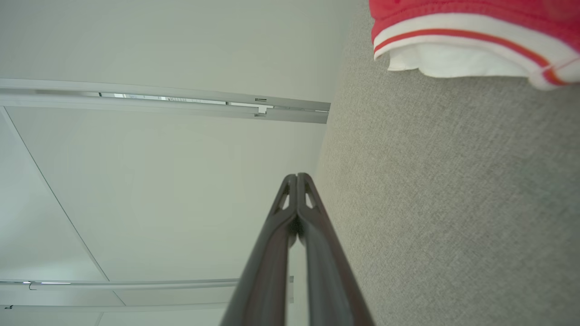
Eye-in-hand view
The distance between the camera and the surface at <326, 190> comes out to 14.9 inches.
The depth of the surface at <377, 163> is 8.9 inches.
The actual distance between the surface at <351, 49> and the surface at <364, 27> is close to 1.5 inches.
From the viewpoint of this photo, the surface at <364, 27> is 10.8 inches away.
The depth of the surface at <476, 150> is 5.1 inches.
